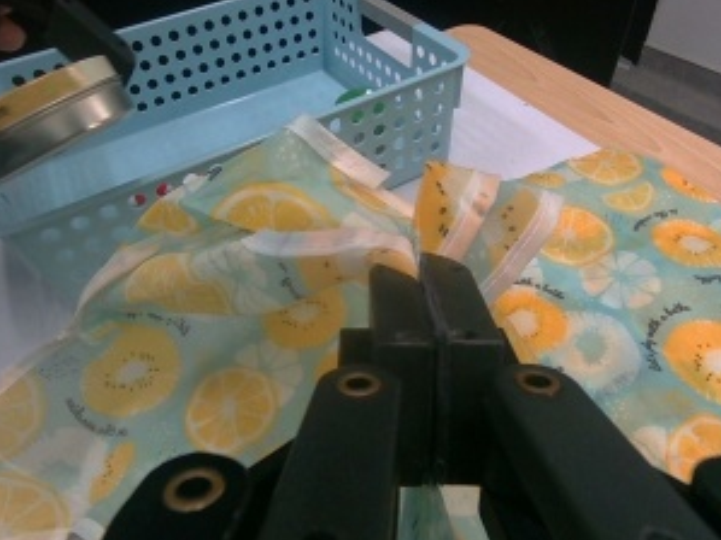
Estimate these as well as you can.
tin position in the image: (49, 100)
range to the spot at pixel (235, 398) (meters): 0.263
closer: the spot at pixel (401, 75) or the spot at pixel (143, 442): spot at pixel (143, 442)
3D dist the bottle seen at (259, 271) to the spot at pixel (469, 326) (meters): no bottle in view
